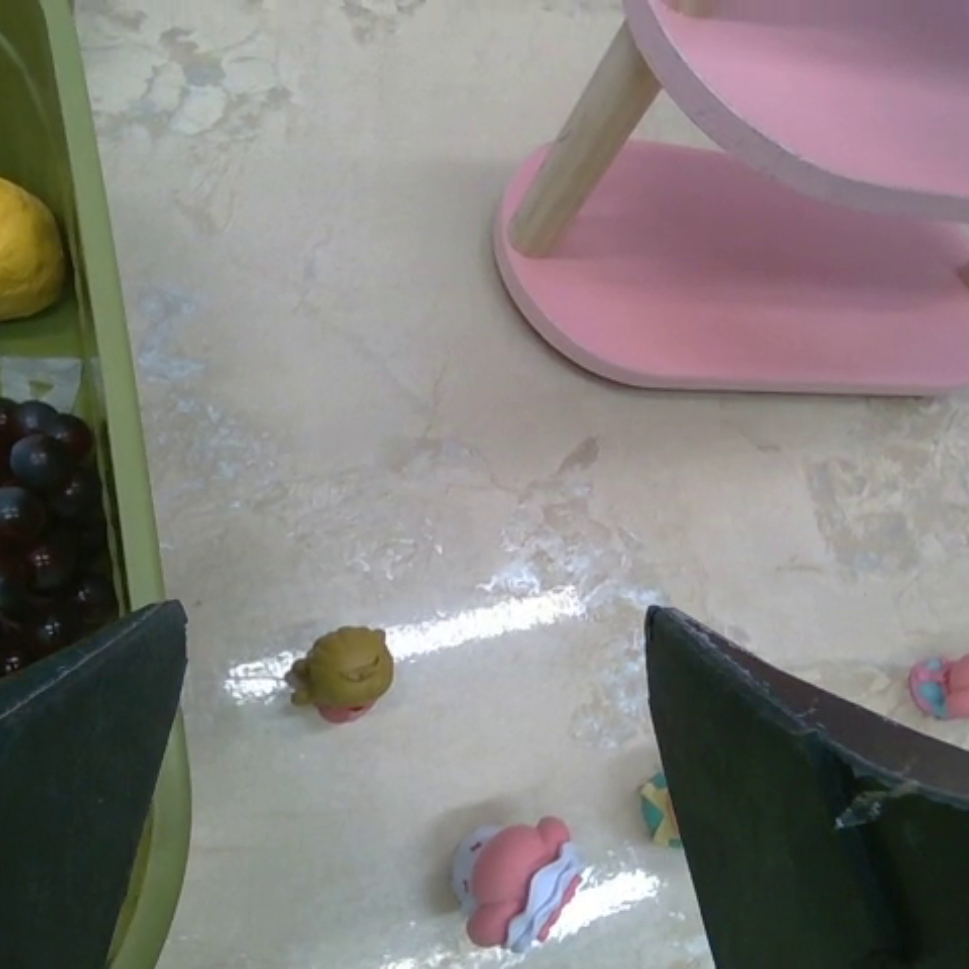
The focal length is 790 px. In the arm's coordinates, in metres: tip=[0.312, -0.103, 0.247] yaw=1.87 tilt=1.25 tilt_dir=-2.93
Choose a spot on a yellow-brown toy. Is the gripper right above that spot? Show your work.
Yellow-brown toy: pixel (344, 673)
Going straight down, the gripper lands at: (294, 738)
Offset right in the picture ≈ 0.014 m
Offset up in the picture ≈ 0.022 m
Picture right, in the arm's axes = (cos(yaw), sin(yaw)) = (cos(1.87), sin(1.87)) = (-0.295, 0.956)
Picture up, in the arm's axes = (-sin(yaw), cos(yaw)) = (-0.956, -0.295)
Move = offset right · picture right + offset up · picture up = 0.014 · (-0.295, 0.956) + 0.022 · (-0.956, -0.295) = (-0.025, 0.007) m
New position = tip + move = (0.312, -0.103) + (-0.025, 0.007) = (0.287, -0.096) m
Distance to move = √((-0.025)² + 0.007²) = 0.026 m
Lined up (within 0.02 m)? 0.026 ≥ 0.02, so no
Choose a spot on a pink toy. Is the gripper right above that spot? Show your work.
Pink toy: pixel (517, 881)
Going straight down, the gripper lands at: (294, 738)
Offset right in the picture ≈ 0.087 m
Offset up in the picture ≈ -0.057 m
Picture right, in the arm's axes = (cos(yaw), sin(yaw)) = (cos(1.87), sin(1.87)) = (-0.295, 0.956)
Picture up, in the arm's axes = (-sin(yaw), cos(yaw)) = (-0.956, -0.295)
Move = offset right · picture right + offset up · picture up = 0.087 · (-0.295, 0.956) + (-0.057) · (-0.956, -0.295) = (0.029, 0.100) m
New position = tip + move = (0.312, -0.103) + (0.029, 0.100) = (0.341, -0.003) m
Distance to move = √(0.029² + 0.100²) = 0.104 m
Lined up (within 0.02 m)? 0.104 ≥ 0.02, so no
